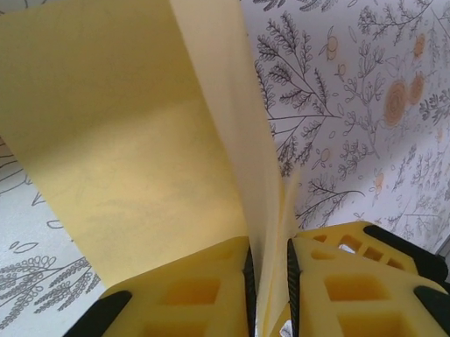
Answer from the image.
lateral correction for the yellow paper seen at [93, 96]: Left.
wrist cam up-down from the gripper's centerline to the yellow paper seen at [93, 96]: Up 3.3 cm.
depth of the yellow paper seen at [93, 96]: 11.1 cm.
